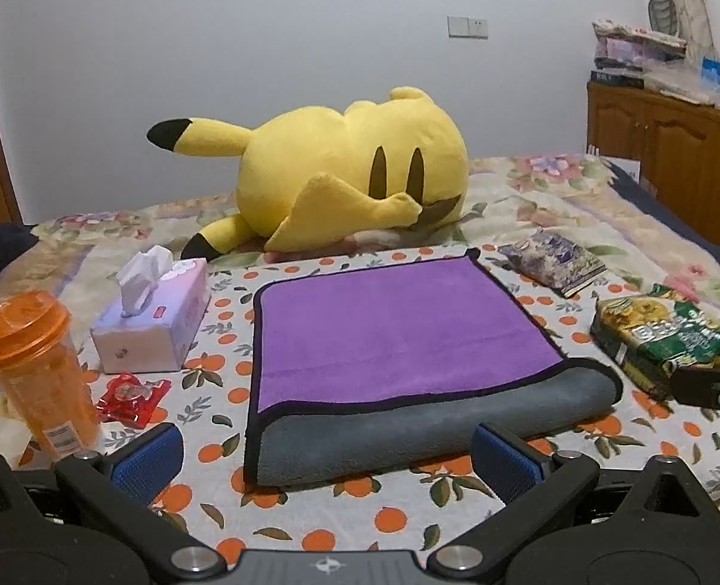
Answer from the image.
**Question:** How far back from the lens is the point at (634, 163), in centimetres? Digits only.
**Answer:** 154.3

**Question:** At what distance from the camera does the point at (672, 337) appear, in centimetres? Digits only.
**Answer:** 36.2

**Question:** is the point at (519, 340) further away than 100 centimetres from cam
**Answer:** No

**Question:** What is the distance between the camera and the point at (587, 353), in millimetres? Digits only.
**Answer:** 411

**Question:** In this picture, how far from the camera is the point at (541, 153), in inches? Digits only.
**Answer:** 73.7

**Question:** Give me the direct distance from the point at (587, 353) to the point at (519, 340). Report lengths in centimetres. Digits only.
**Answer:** 7.4

